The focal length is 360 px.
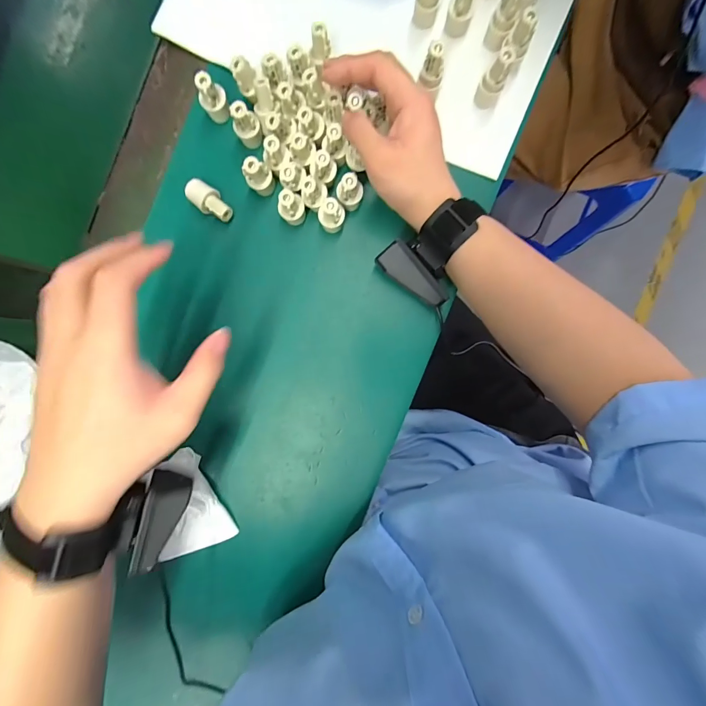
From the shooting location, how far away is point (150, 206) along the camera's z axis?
13.55 inches

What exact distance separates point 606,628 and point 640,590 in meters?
0.022

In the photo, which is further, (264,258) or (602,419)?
(264,258)

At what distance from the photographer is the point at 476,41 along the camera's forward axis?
34.7cm

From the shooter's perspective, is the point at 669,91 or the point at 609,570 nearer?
the point at 609,570

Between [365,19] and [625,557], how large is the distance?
479 millimetres

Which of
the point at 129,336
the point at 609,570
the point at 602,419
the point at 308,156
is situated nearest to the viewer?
the point at 609,570

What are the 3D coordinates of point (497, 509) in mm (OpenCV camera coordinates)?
(90, 97, 222)

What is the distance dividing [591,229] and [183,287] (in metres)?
0.852

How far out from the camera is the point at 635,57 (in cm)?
48.8

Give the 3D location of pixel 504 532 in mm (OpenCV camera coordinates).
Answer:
(88, 104, 208)

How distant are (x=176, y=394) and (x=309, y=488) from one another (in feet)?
0.618

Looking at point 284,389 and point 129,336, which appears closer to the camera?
point 129,336

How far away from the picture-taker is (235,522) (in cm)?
35.5

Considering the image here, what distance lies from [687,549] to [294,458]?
0.286 meters

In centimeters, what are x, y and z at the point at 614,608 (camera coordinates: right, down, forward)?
(11.4, 11.2, 15.7)

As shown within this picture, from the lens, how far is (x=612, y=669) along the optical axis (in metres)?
0.146

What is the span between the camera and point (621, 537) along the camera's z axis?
0.170 metres

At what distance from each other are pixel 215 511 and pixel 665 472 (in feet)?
1.160

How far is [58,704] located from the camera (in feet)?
0.720

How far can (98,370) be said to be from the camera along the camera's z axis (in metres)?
0.195

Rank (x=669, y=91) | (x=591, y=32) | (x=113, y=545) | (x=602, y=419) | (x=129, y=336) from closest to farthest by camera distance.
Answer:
(x=129, y=336) → (x=113, y=545) → (x=602, y=419) → (x=669, y=91) → (x=591, y=32)

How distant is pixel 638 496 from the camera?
0.223 metres
